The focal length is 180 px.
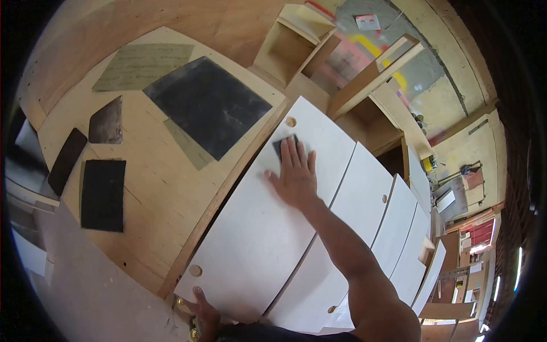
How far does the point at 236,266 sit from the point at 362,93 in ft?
6.07

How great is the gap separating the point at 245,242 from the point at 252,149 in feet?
0.69

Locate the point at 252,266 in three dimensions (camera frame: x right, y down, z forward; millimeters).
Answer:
(-52, 232, 368)

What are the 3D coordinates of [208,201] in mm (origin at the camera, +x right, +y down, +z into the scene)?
(-122, 62, 305)

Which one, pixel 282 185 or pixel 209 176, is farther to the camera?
pixel 282 185

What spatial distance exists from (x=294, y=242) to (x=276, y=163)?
20.6cm

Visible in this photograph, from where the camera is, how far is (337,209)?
48.2cm

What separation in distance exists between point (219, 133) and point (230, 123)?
3.7 cm

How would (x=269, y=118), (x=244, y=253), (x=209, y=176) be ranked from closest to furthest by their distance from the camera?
(x=209, y=176) < (x=244, y=253) < (x=269, y=118)

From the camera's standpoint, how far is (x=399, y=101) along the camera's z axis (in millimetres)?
1367

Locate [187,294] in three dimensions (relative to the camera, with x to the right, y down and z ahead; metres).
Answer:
(-0.213, 0.306, 0.303)

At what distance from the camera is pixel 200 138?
0.34m

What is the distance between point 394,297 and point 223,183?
40.3 centimetres

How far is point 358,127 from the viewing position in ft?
7.27

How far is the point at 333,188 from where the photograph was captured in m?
0.49

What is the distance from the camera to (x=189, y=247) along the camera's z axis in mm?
261

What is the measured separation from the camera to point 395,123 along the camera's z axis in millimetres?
1522

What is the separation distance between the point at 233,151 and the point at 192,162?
9.0 centimetres

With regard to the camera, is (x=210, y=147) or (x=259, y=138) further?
(x=259, y=138)

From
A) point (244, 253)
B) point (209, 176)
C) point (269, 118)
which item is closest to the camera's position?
point (209, 176)

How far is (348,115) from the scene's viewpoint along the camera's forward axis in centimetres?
235.1

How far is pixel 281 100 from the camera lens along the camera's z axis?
483mm

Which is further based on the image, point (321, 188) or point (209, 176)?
point (321, 188)
